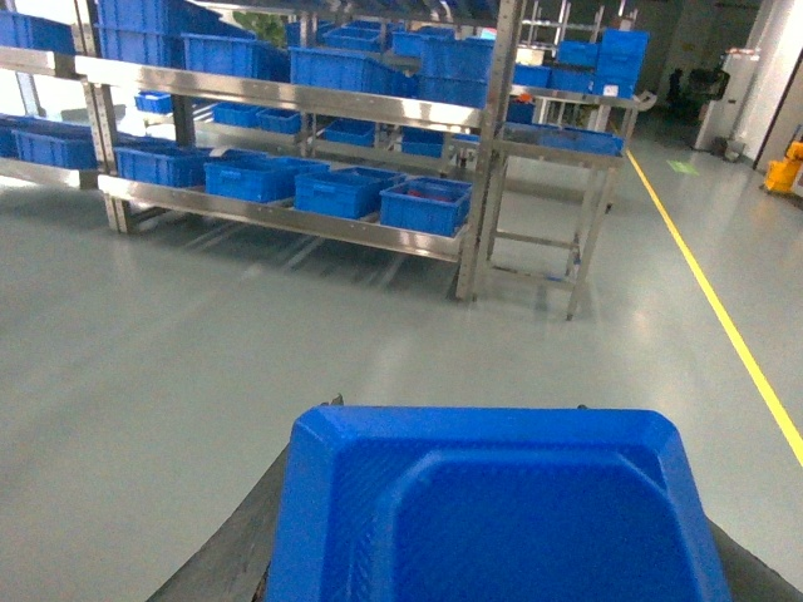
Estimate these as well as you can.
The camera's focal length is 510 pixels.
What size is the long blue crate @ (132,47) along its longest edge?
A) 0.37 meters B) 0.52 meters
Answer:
A
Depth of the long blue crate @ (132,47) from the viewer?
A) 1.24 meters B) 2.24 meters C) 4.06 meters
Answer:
B
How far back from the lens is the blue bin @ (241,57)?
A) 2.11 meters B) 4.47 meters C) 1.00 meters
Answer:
A
